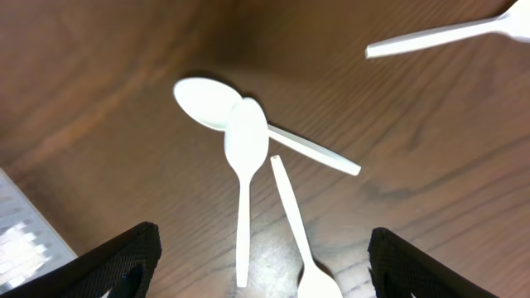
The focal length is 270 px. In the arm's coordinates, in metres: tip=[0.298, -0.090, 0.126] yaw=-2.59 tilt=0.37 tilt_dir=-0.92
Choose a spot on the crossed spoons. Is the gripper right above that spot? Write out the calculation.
Crossed spoons: pixel (244, 157)
Going straight down, the gripper lands at: (269, 178)
Gap right in the image ~ -0.022 m
Gap up in the image ~ 0.018 m
Image right, in the arm's axes = (cos(yaw), sin(yaw)) = (cos(-2.59), sin(-2.59)) = (-0.852, -0.524)
Image up, in the arm's axes = (-sin(yaw), cos(yaw)) = (0.524, -0.852)
Move = gap right * image right + gap up * image up = -0.022 * (-0.852, -0.524) + 0.018 * (0.524, -0.852) = (0.028, -0.004) m
Target = tip + move = (0.298, -0.090) + (0.028, -0.004) = (0.326, -0.094) m
Length of the move = sqrt(0.028**2 + (-0.004)**2) = 0.028 m
Lined up (within 0.02 m)? 0.028 >= 0.02, so no
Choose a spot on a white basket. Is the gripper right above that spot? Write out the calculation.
White basket: pixel (21, 223)
Going straight down, the gripper lands at: (269, 178)
Gap right in the image ~ -0.226 m
Gap up in the image ~ -0.045 m
Image right, in the arm's axes = (cos(yaw), sin(yaw)) = (cos(-2.59), sin(-2.59)) = (-0.852, -0.524)
Image up, in the arm's axes = (-sin(yaw), cos(yaw)) = (0.524, -0.852)
Move = gap right * image right + gap up * image up = -0.226 * (-0.852, -0.524) + (-0.045) * (0.524, -0.852) = (0.169, 0.157) m
Target = tip + move = (0.298, -0.090) + (0.169, 0.157) = (0.467, 0.067) m
Length of the move = sqrt(0.169**2 + 0.157**2) = 0.231 m
Lined up (within 0.02 m)? 0.231 >= 0.02, so no
